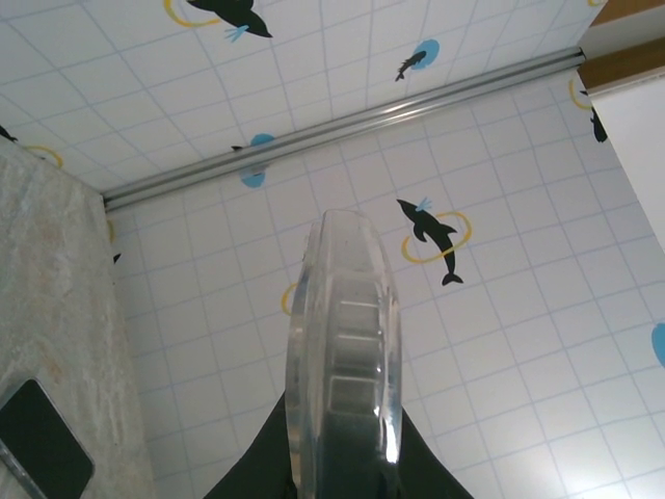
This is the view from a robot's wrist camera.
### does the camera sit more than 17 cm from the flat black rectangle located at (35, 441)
Yes.

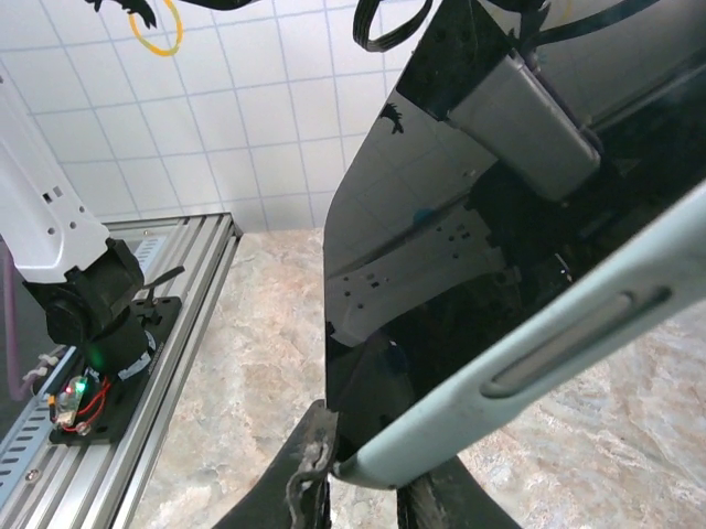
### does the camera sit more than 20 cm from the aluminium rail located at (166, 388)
Yes.

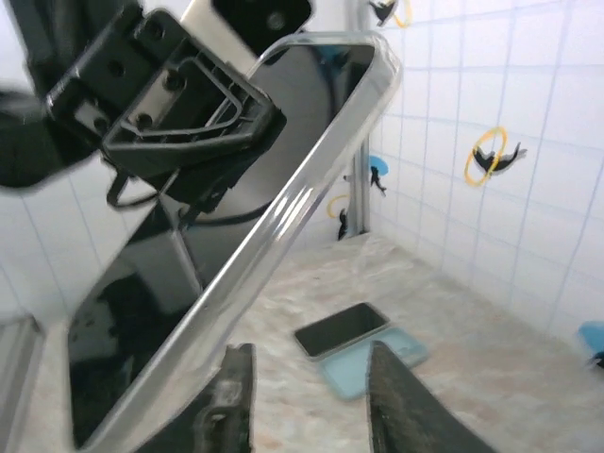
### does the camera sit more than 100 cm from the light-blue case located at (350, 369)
No.

